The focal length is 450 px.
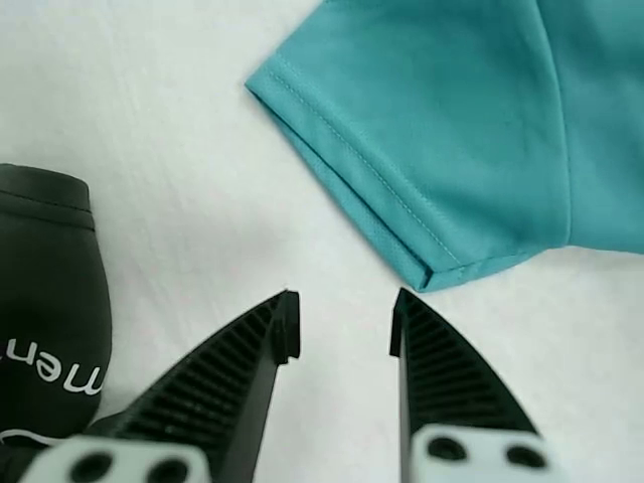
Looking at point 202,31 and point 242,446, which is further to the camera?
point 202,31

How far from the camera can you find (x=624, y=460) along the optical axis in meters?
0.180

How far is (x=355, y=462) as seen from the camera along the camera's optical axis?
7.64 inches

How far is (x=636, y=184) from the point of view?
0.534 ft

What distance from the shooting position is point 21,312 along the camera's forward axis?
6.86 inches

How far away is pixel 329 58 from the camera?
0.574ft

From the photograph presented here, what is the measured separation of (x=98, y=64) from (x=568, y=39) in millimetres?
180

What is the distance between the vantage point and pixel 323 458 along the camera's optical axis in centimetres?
19.6

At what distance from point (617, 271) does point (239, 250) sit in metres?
0.147

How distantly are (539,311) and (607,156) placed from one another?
6.2cm

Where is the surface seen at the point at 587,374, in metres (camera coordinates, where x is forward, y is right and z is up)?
(0.178, 0.104, -0.052)

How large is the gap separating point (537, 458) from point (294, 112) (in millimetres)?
142

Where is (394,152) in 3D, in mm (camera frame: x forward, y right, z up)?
(175, 28, 35)

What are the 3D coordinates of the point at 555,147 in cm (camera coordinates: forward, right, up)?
(16.6, 8.5, 3.5)

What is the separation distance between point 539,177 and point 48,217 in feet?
0.590

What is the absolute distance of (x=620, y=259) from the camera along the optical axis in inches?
6.75

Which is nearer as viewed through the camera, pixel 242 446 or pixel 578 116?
pixel 242 446

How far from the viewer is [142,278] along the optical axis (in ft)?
0.641

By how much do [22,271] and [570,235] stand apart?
20.1 cm

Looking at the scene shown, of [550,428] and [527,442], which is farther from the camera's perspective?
[550,428]

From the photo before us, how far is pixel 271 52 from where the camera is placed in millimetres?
178
